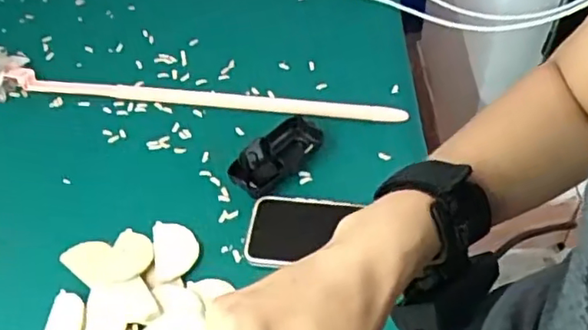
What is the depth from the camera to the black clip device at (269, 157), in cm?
65.7
